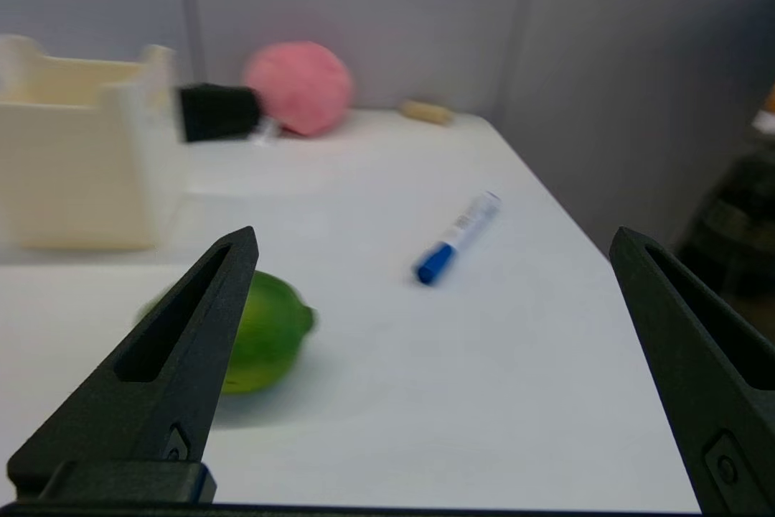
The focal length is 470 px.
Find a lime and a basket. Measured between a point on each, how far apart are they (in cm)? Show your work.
Lime: at (266, 334), depth ≈ 22.6 cm
Basket: at (52, 179), depth ≈ 29.7 cm
Offset in the image plane ≈ 18.1 cm
Depth offset = 29.7 - 22.6 = 7.1 cm
Total distance = √(offset in the image plane² + depth offset²) = √(18.1² + 7.1²) = 19.4 cm
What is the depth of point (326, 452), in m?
0.227
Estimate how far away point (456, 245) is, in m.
0.361
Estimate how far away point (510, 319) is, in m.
0.314
